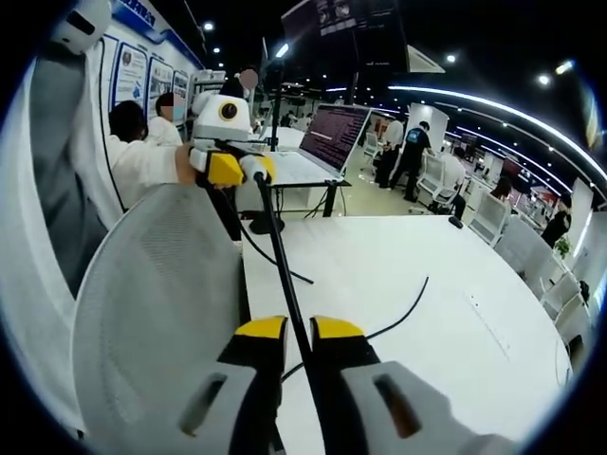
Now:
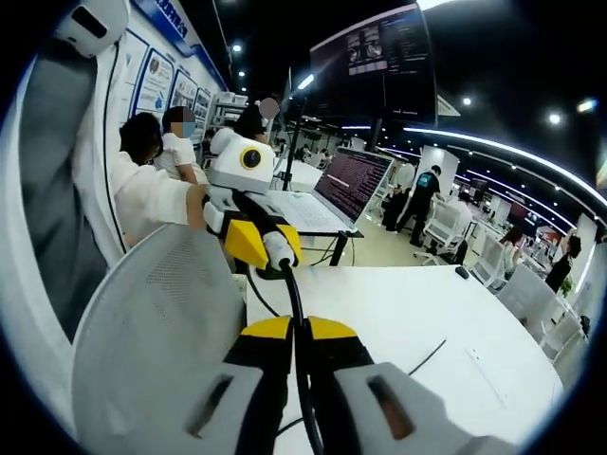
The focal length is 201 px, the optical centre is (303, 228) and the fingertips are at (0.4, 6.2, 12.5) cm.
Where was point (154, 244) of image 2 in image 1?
[148, 202]
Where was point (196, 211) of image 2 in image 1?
[185, 168]
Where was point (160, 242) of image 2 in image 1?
[154, 200]
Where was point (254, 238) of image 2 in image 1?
[232, 163]
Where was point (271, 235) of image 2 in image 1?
[246, 158]
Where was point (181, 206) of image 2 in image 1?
[171, 165]
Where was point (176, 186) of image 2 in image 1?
[165, 149]
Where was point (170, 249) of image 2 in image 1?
[164, 206]
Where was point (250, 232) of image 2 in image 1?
[229, 159]
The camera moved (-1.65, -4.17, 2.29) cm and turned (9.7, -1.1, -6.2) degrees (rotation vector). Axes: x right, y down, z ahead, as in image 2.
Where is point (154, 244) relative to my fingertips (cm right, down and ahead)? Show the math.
Same point in image 1: (148, 202)
Lens distortion: too large to triangulate
Depth ≈ 20.3 cm
Right of the camera ≈ -18.9 cm
Down from the camera ≈ 1.9 cm
From the fingertips = (right, down, depth) - fingertips = (-18.9, 1.9, 20.3) - (0.4, 6.2, 12.5) = (-19.3, -4.3, 7.8) cm
Would closing now pinch that exact spot? no
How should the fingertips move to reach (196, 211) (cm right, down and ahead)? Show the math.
Same point in image 1: (185, 168)
Lens distortion: too large to triangulate
Depth ≈ 26.4 cm
Right of the camera ≈ -15.6 cm
Down from the camera ≈ -2.5 cm
From the fingertips = (right, down, depth) - fingertips = (-15.6, -2.5, 26.4) - (0.4, 6.2, 12.5) = (-16.0, -8.7, 13.9) cm
Would closing now pinch that exact spot? no
